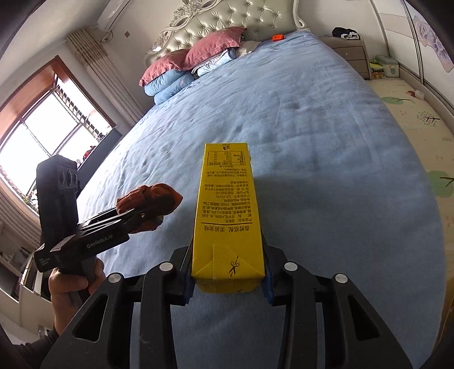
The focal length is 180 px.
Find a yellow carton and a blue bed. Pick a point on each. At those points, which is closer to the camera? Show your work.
Yellow carton: pixel (227, 218), depth ~ 10.4 cm
Blue bed: pixel (326, 119), depth ~ 18.9 cm
Compare the depths: 10.4 < 18.9
Closer to the camera: yellow carton
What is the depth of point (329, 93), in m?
0.222
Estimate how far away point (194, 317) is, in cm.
11.3
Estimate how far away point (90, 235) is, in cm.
10.8
